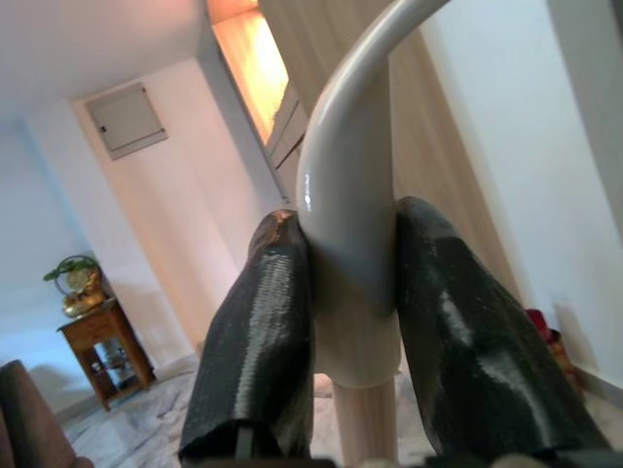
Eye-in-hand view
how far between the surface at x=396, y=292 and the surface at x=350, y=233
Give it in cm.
1.9

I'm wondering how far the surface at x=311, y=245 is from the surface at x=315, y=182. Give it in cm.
1.3

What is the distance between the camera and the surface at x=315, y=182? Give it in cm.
7.6

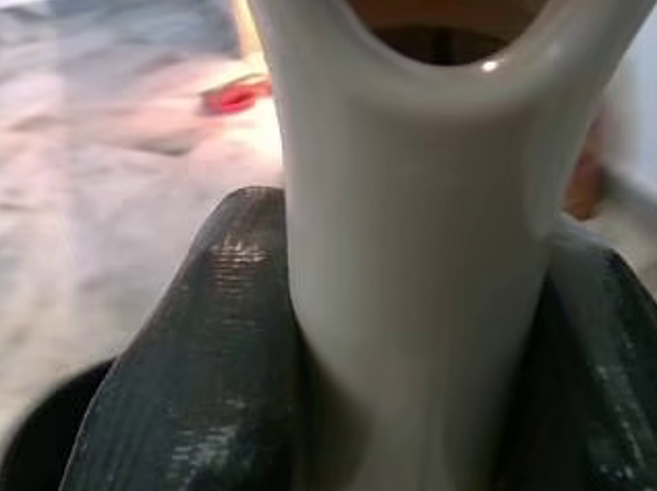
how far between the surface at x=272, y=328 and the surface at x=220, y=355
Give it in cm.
0.5

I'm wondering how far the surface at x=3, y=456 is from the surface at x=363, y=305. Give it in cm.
81.4

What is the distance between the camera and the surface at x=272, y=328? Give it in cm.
6.6

